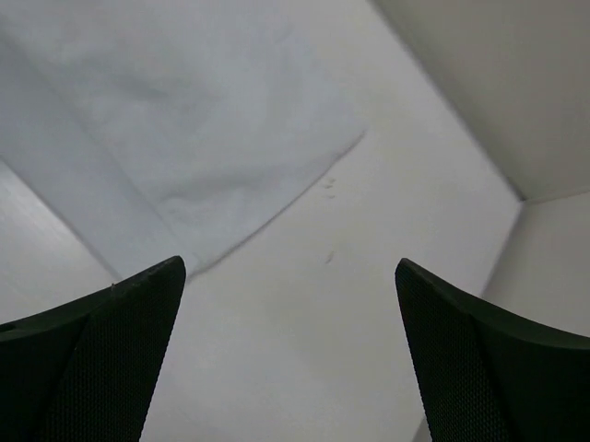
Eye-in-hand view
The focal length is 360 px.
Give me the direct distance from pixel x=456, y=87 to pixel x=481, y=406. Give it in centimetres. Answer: 63.7 centimetres
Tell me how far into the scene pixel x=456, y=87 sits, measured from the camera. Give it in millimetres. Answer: 612 millimetres
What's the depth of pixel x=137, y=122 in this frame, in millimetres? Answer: 363 millimetres
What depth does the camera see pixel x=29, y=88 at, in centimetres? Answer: 32.4 centimetres
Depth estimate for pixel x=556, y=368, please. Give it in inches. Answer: 2.1 inches
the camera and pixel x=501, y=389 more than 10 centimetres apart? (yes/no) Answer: no
